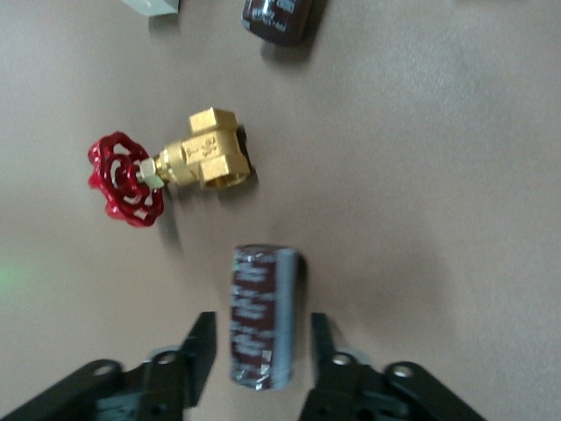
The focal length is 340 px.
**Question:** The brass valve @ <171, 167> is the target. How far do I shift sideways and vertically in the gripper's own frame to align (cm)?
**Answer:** 4.5 centimetres left, 8.5 centimetres up

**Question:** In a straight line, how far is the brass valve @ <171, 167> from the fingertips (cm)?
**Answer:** approx. 9.7 centimetres

